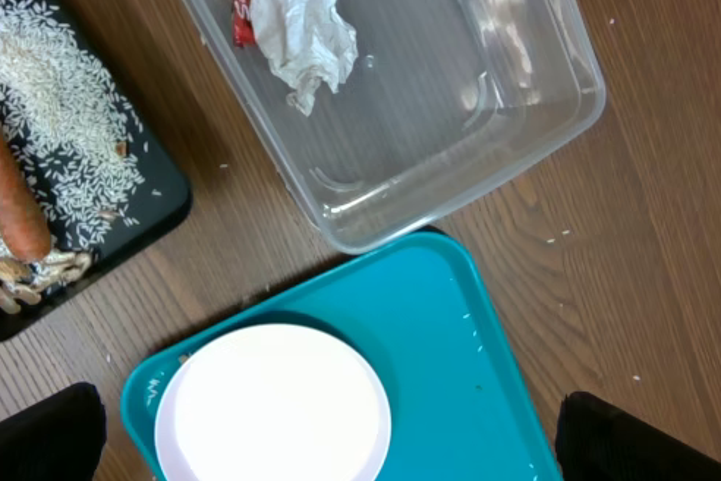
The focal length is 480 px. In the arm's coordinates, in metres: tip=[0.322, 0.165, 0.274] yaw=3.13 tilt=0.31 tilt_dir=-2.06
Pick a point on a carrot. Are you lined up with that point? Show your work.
Carrot: pixel (16, 210)
Where the gripper would land: (278, 222)
Offset right in the image ≈ -0.173 m
Offset up in the image ≈ 0.013 m
Image right, in the arm's axes = (cos(yaw), sin(yaw)) = (cos(3.13), sin(3.13)) = (-1.000, 0.012)
Image up, in the arm's axes = (-sin(yaw), cos(yaw)) = (-0.012, -1.000)
Move = offset right × image right + offset up × image up = -0.173 × (-1.000, 0.012) + 0.013 × (-0.012, -1.000) = (0.173, -0.015) m
New position = tip + move = (0.322, 0.165) + (0.173, -0.015) = (0.495, 0.150) m
Distance to move = √(0.173² + (-0.015)²) = 0.174 m
Lined up (within 0.02 m)? 0.174 ≥ 0.02, so no
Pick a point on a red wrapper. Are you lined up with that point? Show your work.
Red wrapper: pixel (245, 37)
Where the gripper would land: (278, 222)
Offset right in the image ≈ -0.022 m
Offset up in the image ≈ 0.129 m
Image right, in the arm's axes = (cos(yaw), sin(yaw)) = (cos(3.13), sin(3.13)) = (-1.000, 0.012)
Image up, in the arm's axes = (-sin(yaw), cos(yaw)) = (-0.012, -1.000)
Move = offset right × image right + offset up × image up = -0.022 × (-1.000, 0.012) + 0.129 × (-0.012, -1.000) = (0.020, -0.129) m
New position = tip + move = (0.322, 0.165) + (0.020, -0.129) = (0.342, 0.036) m
Distance to move = √(0.020² + (-0.129)²) = 0.131 m
Lined up (within 0.02 m)? 0.131 ≥ 0.02, so no
